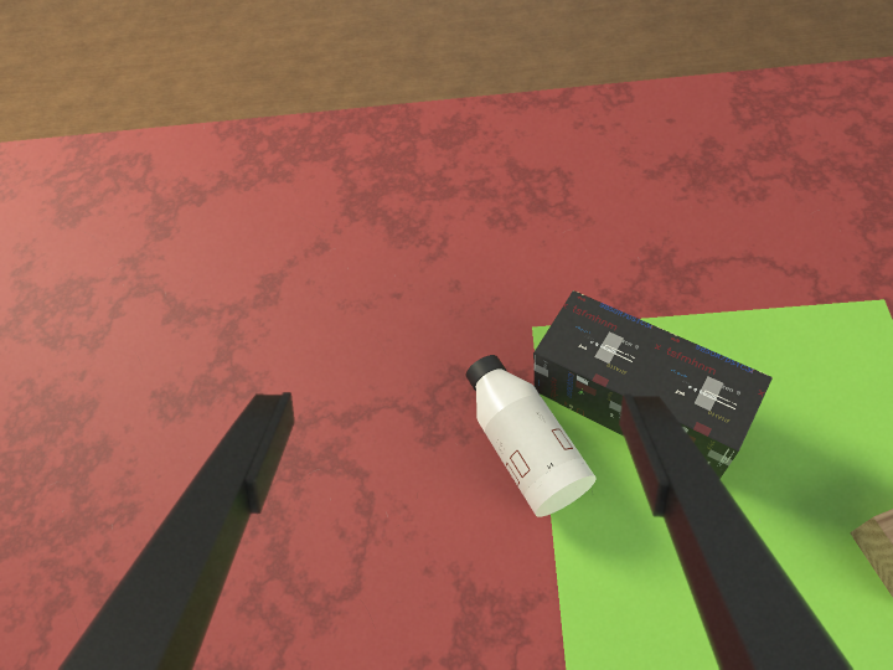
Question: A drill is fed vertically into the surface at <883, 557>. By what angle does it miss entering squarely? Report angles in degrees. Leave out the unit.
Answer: 90

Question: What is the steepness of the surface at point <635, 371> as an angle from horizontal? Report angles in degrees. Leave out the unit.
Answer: 0

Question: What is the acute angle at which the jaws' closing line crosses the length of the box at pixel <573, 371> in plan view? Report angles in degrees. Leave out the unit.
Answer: 32

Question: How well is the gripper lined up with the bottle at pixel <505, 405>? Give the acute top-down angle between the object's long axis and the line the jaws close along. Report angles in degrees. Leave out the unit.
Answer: 61

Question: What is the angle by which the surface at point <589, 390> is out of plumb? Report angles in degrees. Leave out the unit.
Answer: 0

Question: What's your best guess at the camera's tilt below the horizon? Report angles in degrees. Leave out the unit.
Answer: 59

